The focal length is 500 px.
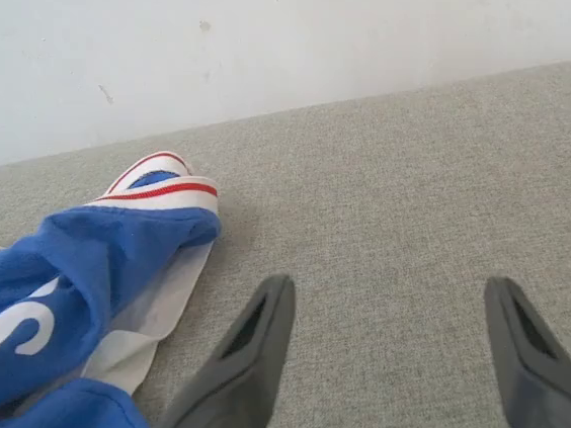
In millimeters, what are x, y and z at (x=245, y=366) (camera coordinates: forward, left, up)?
(84, 6, -25)

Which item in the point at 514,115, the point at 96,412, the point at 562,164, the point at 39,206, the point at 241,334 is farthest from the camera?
the point at 39,206

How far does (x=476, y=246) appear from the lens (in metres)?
0.23

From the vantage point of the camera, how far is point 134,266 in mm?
222

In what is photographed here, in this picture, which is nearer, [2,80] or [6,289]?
[6,289]

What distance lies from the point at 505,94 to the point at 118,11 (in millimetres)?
360

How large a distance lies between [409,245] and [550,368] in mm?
165

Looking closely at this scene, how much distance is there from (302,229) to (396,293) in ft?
0.23

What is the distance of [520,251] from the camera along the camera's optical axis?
0.22m

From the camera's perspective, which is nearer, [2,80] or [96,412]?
[96,412]

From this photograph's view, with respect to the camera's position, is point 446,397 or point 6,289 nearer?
point 446,397

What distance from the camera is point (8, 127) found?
0.60 meters

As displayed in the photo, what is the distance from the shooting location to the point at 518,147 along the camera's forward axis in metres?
0.28

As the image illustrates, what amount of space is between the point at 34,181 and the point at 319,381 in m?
0.30

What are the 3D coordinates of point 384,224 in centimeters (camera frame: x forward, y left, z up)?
(25.5, -5.0, -0.5)

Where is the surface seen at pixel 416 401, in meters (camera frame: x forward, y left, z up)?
(0.176, -0.047, -0.069)

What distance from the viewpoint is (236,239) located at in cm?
27.5

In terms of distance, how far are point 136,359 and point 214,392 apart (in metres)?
0.16

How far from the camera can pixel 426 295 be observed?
0.692 ft

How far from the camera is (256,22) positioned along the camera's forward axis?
0.49 meters

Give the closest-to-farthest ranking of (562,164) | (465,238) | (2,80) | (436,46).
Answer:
(465,238)
(562,164)
(436,46)
(2,80)

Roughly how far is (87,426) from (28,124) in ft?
1.55

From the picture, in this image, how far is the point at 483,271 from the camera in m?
0.21
